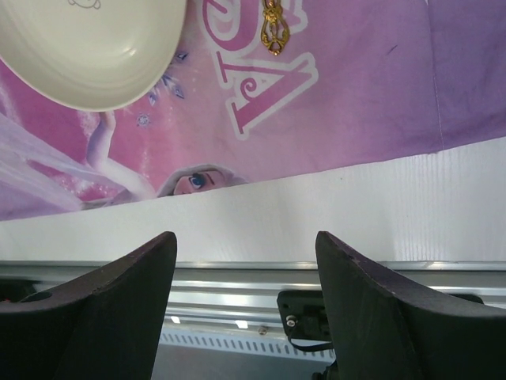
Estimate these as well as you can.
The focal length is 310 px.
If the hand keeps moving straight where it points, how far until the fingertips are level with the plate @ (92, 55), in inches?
Roughly 7.2 in ahead of the tips.
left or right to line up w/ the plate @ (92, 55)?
Left!
